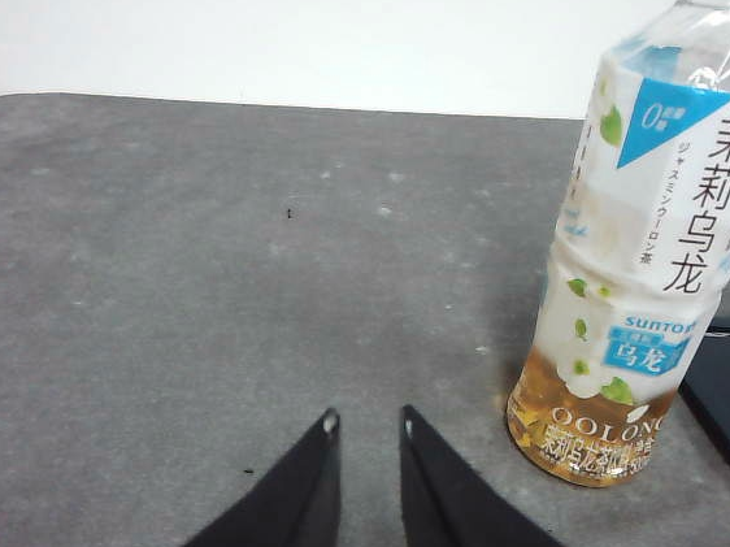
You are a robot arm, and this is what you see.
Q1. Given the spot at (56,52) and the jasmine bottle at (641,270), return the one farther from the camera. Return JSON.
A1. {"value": "spot at (56,52)"}

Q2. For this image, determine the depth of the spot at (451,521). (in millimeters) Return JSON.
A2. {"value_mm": 78}

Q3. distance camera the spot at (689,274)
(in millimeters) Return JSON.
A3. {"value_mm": 193}

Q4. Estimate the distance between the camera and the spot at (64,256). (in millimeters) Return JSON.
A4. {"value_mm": 396}

